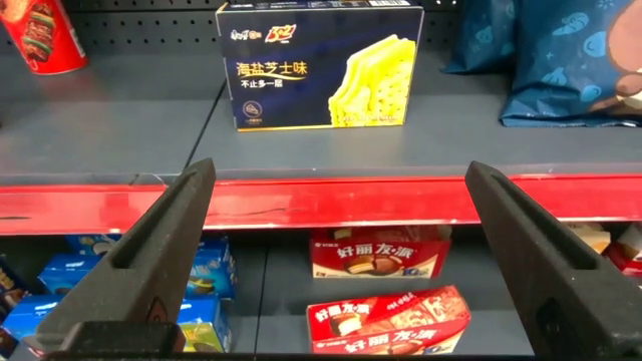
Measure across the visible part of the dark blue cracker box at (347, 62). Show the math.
Physical size ≈ 16.5 cm
Opposite edges: (225, 67), (414, 60)
Size in pixels = √((414 - 225)² + (67 - 60)²) = 189 px
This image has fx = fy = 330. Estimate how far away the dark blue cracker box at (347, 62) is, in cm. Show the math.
Depth = focal length × physical size / size in pixels = 330 × 16.5 / 189 = 28.8 cm
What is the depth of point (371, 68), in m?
0.29
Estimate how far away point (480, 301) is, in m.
0.63
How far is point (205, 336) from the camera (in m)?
0.49
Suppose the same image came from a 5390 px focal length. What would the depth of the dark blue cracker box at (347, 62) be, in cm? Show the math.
Depth = focal length × physical size / size in pixels = 5390 × 16.5 / 189 = 470.6 cm
